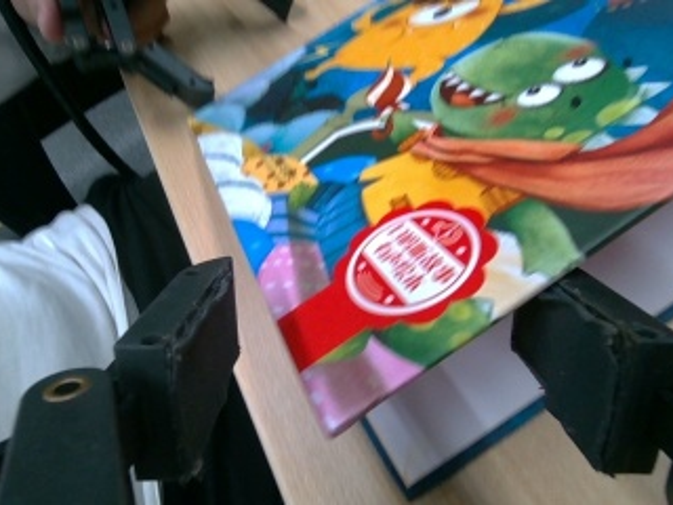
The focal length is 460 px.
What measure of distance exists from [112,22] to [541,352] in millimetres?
252

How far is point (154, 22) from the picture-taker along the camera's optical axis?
0.299 meters

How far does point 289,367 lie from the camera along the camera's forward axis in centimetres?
16.0

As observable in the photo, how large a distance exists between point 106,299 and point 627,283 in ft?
0.844

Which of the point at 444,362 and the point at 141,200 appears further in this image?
the point at 141,200

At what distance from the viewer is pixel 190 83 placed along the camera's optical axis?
0.240 metres

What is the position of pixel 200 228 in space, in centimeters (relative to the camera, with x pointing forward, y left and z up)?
(21.3, 6.3, 1.1)

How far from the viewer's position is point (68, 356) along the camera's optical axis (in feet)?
0.708

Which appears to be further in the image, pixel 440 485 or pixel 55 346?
pixel 55 346

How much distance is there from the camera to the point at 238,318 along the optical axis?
178 mm

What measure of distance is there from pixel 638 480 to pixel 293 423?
0.313 feet

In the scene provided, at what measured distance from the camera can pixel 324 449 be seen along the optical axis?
0.142 metres

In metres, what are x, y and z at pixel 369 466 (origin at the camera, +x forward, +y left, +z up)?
(0.135, -0.010, -0.063)

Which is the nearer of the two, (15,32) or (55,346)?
(55,346)

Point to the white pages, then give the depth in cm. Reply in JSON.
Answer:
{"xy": [480, 388], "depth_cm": 13.8}

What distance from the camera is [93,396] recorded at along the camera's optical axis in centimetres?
6.2

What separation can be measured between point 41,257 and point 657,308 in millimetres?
323

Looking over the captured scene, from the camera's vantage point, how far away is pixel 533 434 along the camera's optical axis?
5.02 inches
